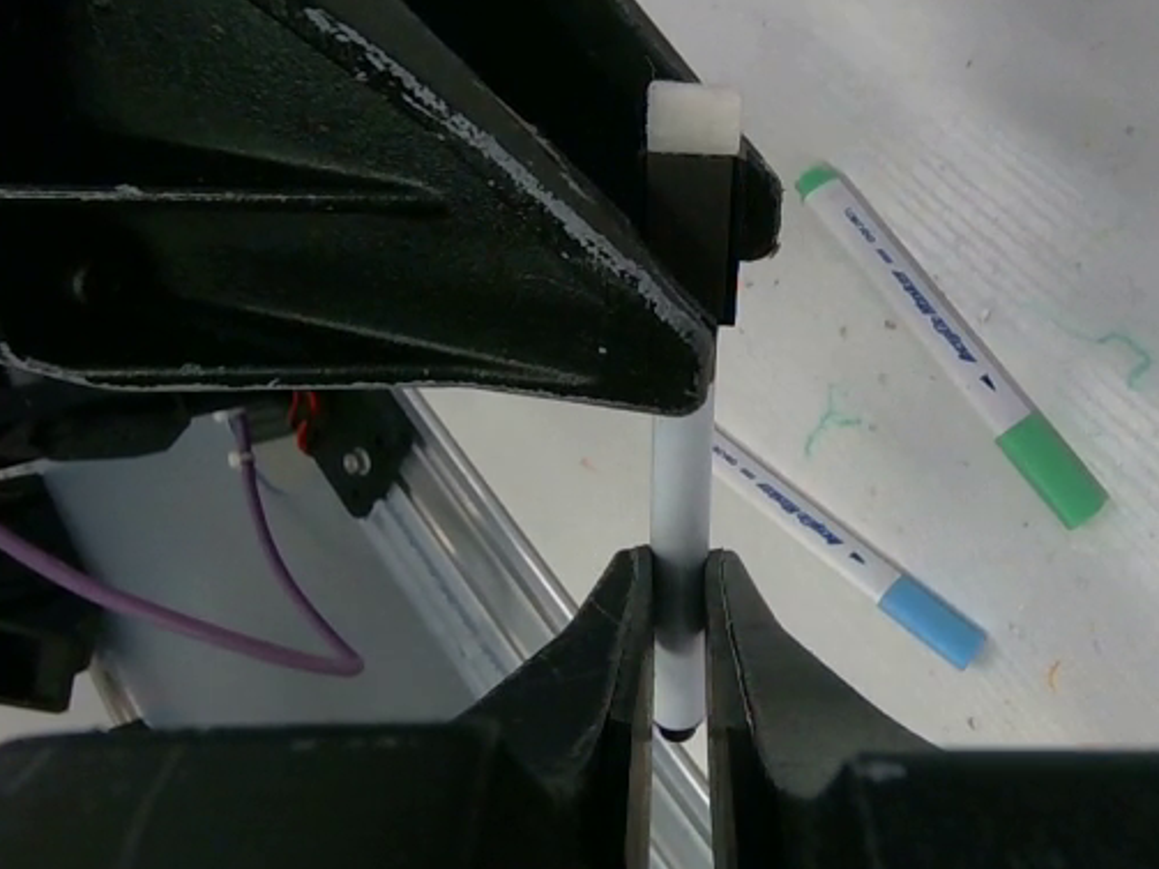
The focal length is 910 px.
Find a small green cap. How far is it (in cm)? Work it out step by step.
Pixel: (1031, 443)
Edge pixels: (1016, 425), (1091, 515)
Apparent span = sqrt((1091 - 1016)^2 + (515 - 425)^2) = 117 px
Real span ≈ 3.0 cm
Distance = focal length * real span / apparent span = 910 * 3.0 / 117 = 23.3 cm
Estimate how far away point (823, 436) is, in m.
0.287
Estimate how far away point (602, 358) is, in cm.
10.5
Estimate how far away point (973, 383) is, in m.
0.242
